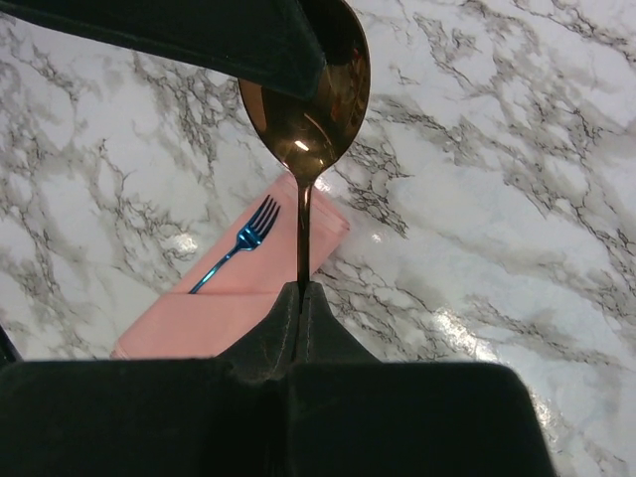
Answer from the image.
### Which one is more distant from the lens: the point at (x=525, y=298) or the point at (x=114, y=51)?
the point at (x=114, y=51)

### For this image, determine the depth of the point at (x=620, y=362). Use centimetres. Roughly is fine.
about 31 centimeters

### which of the point at (x=241, y=438) and the point at (x=535, y=183) does the camera see from farther away
the point at (x=535, y=183)

### How far off is the point at (x=114, y=51) from the point at (x=525, y=298)? Use centimetres. Roughly is fine.
about 50 centimeters

